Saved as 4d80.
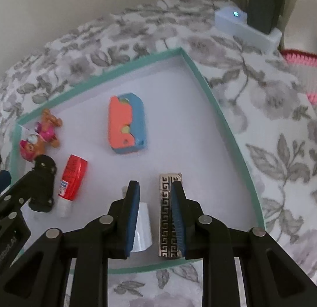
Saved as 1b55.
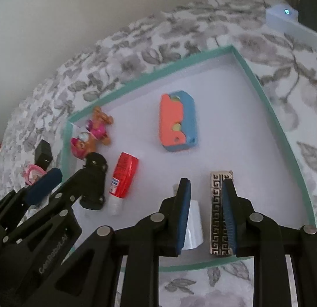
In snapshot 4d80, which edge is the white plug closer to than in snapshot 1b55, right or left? Left.
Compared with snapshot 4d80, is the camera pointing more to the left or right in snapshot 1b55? Left.
